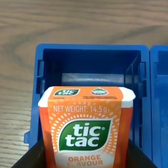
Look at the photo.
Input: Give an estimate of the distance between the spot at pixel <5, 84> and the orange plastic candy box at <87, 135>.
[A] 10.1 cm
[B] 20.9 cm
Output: B
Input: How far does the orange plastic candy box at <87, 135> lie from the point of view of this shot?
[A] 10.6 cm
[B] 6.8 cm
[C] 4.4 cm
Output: B
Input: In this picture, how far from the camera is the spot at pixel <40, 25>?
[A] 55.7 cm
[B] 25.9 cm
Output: B
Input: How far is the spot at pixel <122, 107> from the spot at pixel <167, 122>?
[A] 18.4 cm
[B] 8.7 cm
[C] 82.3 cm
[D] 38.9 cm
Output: A
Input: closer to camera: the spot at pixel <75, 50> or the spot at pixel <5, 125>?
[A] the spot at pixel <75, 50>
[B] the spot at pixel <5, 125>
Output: A
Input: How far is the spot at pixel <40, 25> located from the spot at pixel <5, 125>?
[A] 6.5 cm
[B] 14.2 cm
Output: B
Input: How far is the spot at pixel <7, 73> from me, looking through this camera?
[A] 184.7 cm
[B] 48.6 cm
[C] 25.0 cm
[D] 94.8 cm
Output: C
